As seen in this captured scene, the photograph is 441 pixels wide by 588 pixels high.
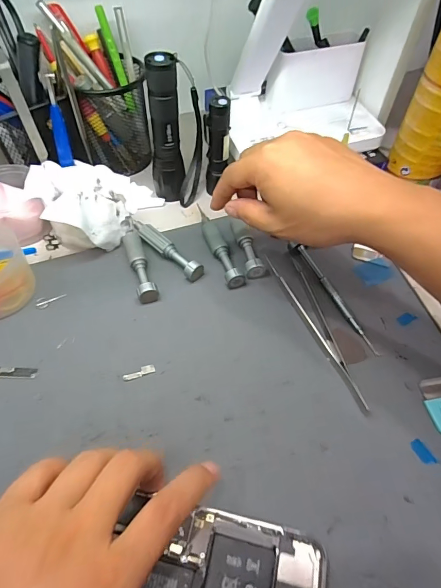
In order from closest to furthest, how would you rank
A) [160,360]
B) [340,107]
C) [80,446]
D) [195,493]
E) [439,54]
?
[195,493], [80,446], [160,360], [439,54], [340,107]

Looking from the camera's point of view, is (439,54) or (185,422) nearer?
(185,422)

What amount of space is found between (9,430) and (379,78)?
1.573 feet

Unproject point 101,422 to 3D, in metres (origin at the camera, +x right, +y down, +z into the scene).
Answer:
(-0.081, 0.088, 0.267)

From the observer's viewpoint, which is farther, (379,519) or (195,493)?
(379,519)

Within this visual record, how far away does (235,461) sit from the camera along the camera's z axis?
0.834ft

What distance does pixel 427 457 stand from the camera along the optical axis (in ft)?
0.859

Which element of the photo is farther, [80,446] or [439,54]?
[439,54]

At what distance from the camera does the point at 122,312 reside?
32.3 centimetres

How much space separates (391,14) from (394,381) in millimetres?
361

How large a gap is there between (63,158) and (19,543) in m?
0.316

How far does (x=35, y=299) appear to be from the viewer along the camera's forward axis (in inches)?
12.95

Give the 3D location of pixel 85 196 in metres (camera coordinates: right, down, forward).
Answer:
(-0.111, -0.080, 0.322)

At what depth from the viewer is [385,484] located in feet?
0.821

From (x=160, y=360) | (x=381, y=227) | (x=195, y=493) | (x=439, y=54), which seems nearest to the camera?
(x=195, y=493)

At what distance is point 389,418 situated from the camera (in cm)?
27.6

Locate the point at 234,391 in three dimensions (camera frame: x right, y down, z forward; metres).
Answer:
(0.010, 0.070, 0.282)

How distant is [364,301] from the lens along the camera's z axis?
1.115 ft

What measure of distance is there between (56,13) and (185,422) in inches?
15.37

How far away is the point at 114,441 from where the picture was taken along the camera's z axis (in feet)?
0.856

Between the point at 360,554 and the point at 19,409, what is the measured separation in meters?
0.234

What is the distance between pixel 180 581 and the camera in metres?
0.211

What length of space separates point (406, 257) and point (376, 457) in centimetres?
13.4
